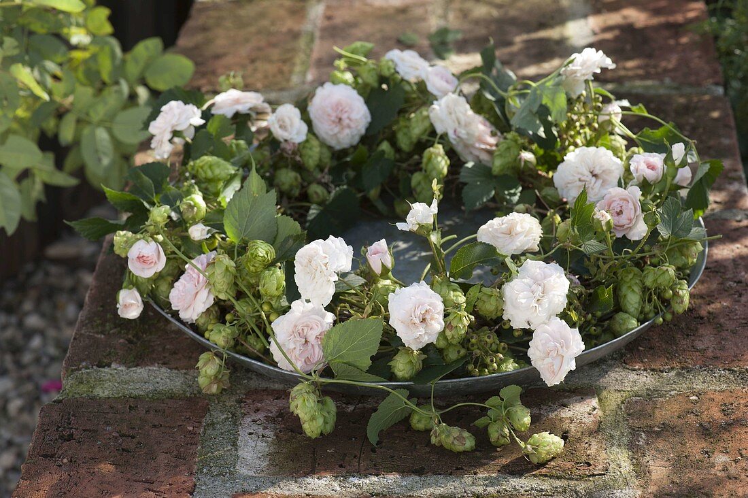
(1) Is the green leaf @ column 251, row 216's width under 9.5 centimeters?
Solution: yes
(2) The round metal tray @ column 450, row 384 from the red brick @ column 411, row 446, distance? Tell me briefly.
Solution: That's roughly 5.3 centimeters.
(3) Can you estimate how long the green hop cone @ column 630, row 290 is? Tell me briefly.
Solution: Best guess, 3.7 centimeters.
